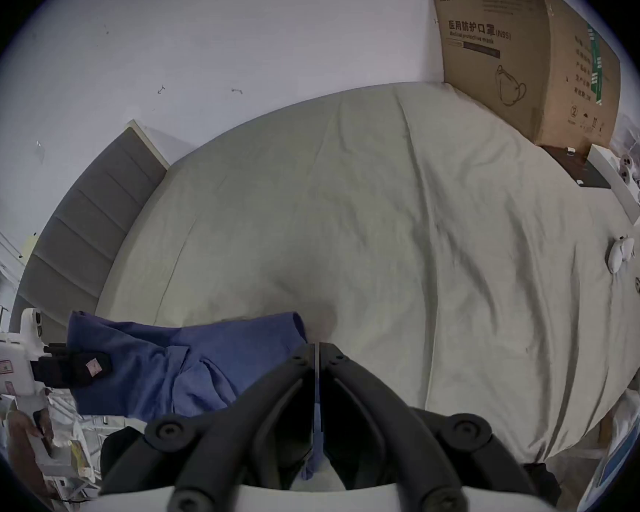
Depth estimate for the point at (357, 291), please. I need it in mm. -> 247
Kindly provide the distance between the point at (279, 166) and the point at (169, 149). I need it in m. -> 0.919
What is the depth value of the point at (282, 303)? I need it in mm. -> 267
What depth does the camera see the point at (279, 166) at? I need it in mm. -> 458
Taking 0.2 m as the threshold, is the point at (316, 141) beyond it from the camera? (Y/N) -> Y
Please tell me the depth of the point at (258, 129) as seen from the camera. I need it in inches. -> 26.6
